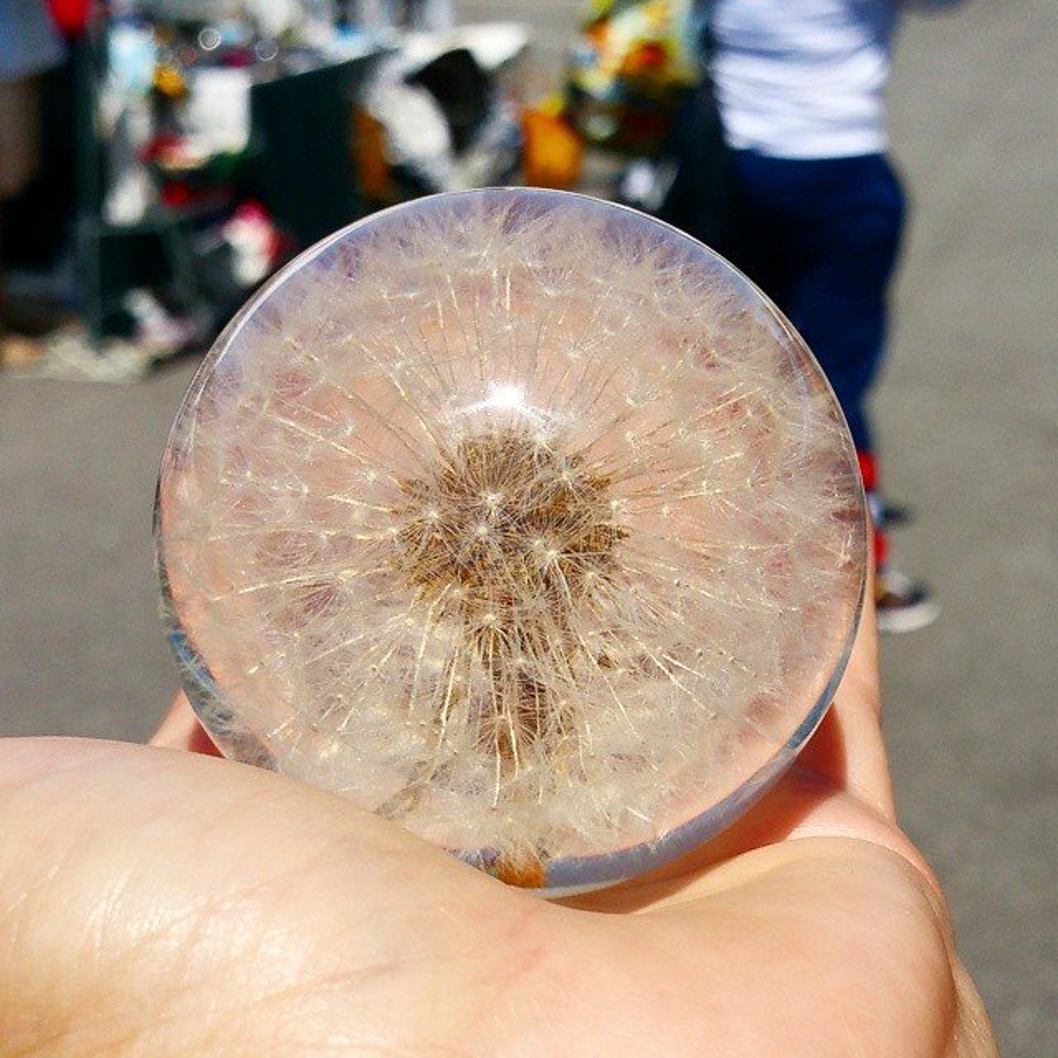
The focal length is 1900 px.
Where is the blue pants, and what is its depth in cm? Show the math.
Location: (824, 257)
Endpoints: (794, 161), (870, 448)
Size in pixels = √((870 - 794)² + (448 - 161)²) = 297 px
Actual size ≈ 50.7 cm
Distance from the camera = focal length × actual size / size in pixels = 1900 × 50.7 / 297 = 324.3 cm
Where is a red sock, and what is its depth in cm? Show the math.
Location: (873, 503)
Endpoints: (867, 452), (881, 567)
Size in pixels = √((881 - 867)² + (567 - 452)²) = 116 px
Actual size ≈ 19.9 cm
Distance from the camera = focal length × actual size / size in pixels = 1900 × 19.9 / 116 = 325.9 cm
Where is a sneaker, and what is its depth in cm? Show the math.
Location: (903, 602)
Endpoints: (876, 579), (931, 624)
Size in pixels = √((931 - 876)² + (624 - 579)²) = 71 px
Actual size ≈ 13.3 cm
Distance from the camera = focal length × actual size / size in pixels = 1900 × 13.3 / 71 = 355.9 cm
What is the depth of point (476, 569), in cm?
190.1
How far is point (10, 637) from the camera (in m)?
3.536
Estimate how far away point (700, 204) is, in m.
3.398
